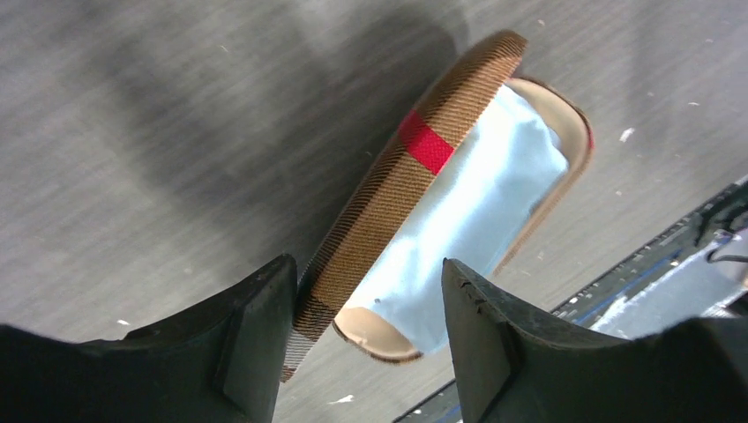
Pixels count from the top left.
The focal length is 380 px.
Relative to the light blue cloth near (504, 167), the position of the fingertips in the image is lower.
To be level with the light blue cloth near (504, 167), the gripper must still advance 1.6 inches.
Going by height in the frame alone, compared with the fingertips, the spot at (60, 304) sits lower.
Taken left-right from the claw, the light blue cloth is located 2.4 inches to the right.
